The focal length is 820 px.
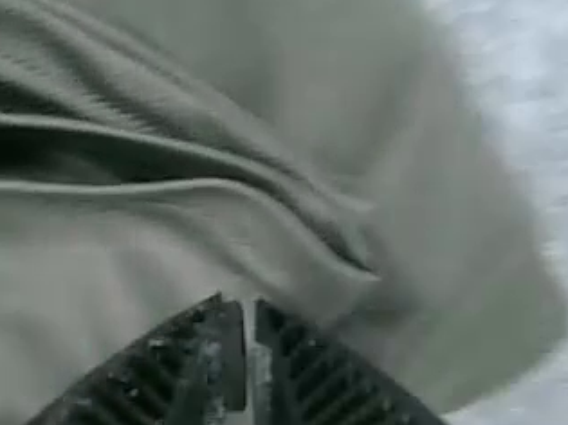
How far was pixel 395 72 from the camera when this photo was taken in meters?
0.166

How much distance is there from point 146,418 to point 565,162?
131 millimetres

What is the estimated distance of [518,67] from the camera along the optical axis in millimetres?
185

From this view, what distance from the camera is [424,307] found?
18.3 cm

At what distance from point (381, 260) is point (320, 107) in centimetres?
3.6

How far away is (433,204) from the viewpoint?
17.6 cm

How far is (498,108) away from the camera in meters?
0.187

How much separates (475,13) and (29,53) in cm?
9.4

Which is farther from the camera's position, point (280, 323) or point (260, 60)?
point (260, 60)

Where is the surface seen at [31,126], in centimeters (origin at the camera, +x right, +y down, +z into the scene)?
(-4.5, -1.5, 14.6)

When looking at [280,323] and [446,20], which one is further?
[446,20]

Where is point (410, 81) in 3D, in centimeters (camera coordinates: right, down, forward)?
(2.6, -2.7, 16.8)

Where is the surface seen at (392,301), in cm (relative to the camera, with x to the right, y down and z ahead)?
(2.4, 2.0, 18.0)

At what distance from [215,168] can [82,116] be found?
0.026 metres

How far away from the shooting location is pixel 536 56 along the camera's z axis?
185mm

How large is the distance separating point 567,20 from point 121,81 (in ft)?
0.332

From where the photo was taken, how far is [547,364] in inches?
8.46

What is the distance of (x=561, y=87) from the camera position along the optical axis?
18.9 centimetres

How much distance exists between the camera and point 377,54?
165 millimetres

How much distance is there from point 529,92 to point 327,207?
0.059 metres
